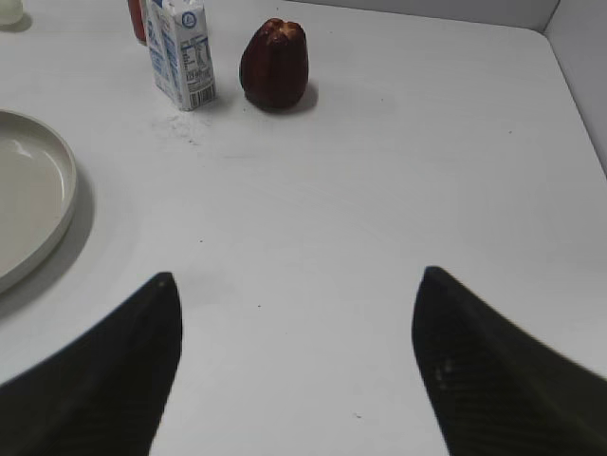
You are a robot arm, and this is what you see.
Prompt: Please estimate how far the fruit at (x=273, y=64) lies from the milk at (x=181, y=52). Report lengths in mm. No need to be exact. Format: JSON
Response: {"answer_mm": 88}

Prompt: Who's closer to the camera, the fruit at (x=273, y=64) or the spot at (x=398, y=259)? Format: JSON
Response: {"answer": "spot at (x=398, y=259)"}

Prompt: Give the depth of the milk at (x=181, y=52) relative to the camera. Report lengths in mm. No need to be exact. Format: JSON
Response: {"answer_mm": 450}

Prompt: So how far away from us is the spot at (x=538, y=312) in this picture? Report lengths in mm. No need to be exact. Format: JSON
Response: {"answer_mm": 355}

Prompt: Less than 92 millimeters from the camera: is that where the spot at (x=578, y=412) is? Format: JSON
Response: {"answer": true}

Prompt: Note to self: check how much farther the spot at (x=416, y=96) is from the camera than the spot at (x=50, y=195). Report lengths in mm. No need to be exact. Format: JSON
Response: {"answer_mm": 120}

